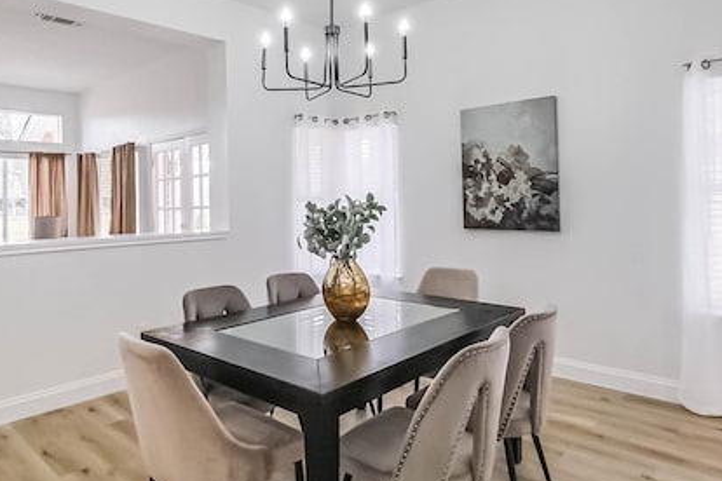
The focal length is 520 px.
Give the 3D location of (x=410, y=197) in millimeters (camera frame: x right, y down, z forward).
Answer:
(406, -384, 4561)

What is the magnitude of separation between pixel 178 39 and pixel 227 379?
3024 millimetres

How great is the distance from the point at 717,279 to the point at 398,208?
2.20 metres

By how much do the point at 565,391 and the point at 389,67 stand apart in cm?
289

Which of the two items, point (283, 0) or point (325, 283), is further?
point (283, 0)

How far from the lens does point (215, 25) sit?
3.87 m

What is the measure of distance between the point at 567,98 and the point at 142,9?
306 cm

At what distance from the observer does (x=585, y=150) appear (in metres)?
3.71

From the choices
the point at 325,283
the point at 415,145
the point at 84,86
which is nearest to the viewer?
the point at 325,283

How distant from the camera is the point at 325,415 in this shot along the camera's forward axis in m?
1.57

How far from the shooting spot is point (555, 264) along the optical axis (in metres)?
3.91

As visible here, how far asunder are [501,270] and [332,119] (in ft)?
6.86

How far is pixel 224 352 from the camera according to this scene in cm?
193

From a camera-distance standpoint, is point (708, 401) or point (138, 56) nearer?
point (708, 401)

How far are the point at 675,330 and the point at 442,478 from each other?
248cm

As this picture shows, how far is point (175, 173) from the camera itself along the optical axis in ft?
17.8

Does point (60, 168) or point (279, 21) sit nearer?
point (279, 21)

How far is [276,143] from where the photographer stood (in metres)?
4.40

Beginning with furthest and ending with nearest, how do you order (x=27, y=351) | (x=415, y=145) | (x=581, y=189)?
(x=415, y=145)
(x=581, y=189)
(x=27, y=351)

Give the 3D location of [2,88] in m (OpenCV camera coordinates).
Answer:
(-4.84, -2.05, 6.29)

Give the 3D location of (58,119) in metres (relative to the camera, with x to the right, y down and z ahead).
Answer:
(-4.40, -1.76, 6.91)

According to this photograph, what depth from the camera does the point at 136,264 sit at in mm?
3617

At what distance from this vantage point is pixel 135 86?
5875 mm
